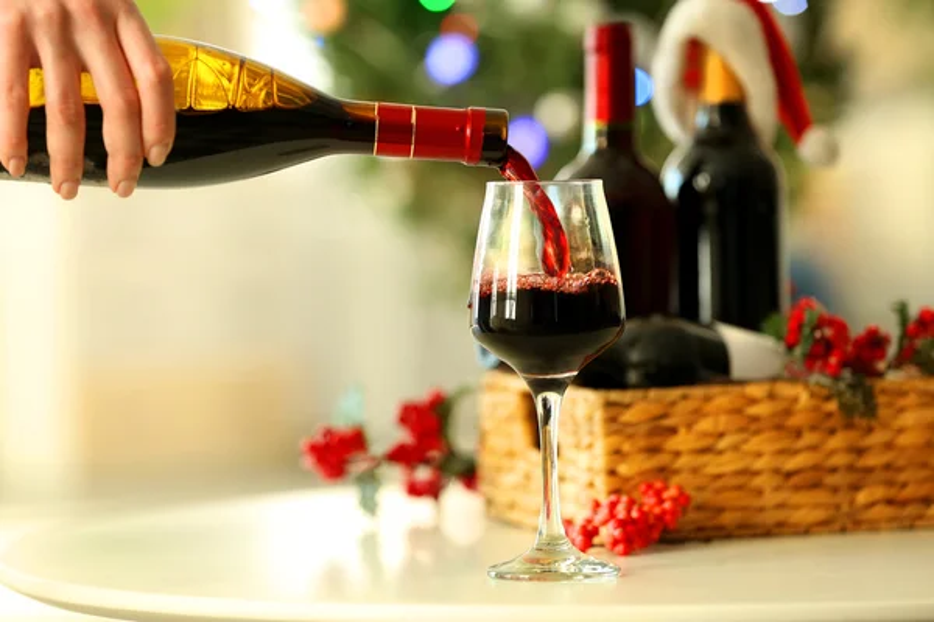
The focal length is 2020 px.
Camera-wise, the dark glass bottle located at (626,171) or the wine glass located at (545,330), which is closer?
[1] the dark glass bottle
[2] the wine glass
2
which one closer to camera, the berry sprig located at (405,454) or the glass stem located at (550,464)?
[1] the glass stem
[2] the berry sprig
1
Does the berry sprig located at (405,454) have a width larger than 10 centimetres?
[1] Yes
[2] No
2
